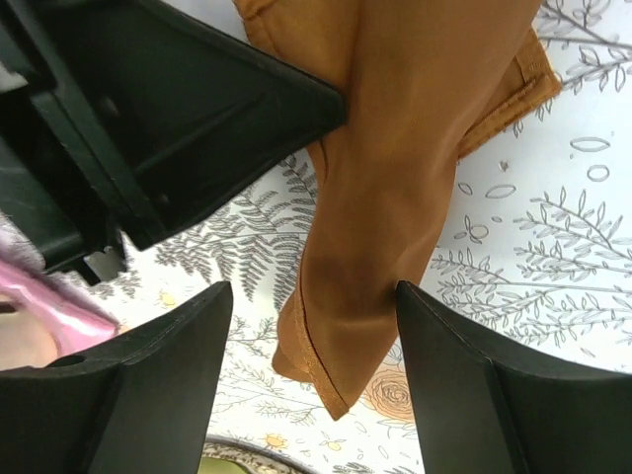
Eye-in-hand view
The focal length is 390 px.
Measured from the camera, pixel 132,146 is 10.5cm away.
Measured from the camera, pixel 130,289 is 25.7cm away.
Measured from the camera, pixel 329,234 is 14.8cm away.
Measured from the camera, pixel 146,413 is 7.7cm away.
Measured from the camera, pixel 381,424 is 23.8cm away.
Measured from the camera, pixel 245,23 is 14.8cm away.
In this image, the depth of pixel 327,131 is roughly 14.0cm.
